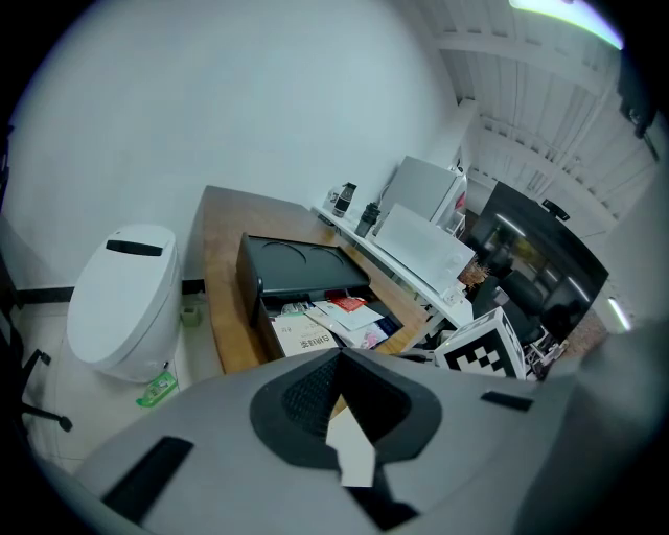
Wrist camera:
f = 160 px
From where the picture was taken, point <302, 208> is about 95.8 centimeters away.
From where the picture was taken, point <217, 302> is about 21.2 centimeters away.
From where the picture was taken, point <201, 226> is about 69.9 centimeters away.
